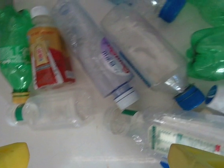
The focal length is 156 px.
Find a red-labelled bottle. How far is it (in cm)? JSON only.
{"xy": [47, 59], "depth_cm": 22.6}
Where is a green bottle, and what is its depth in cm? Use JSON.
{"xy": [12, 59], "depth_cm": 24.8}
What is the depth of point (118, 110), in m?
0.229
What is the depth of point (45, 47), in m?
0.228
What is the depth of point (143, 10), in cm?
22.7
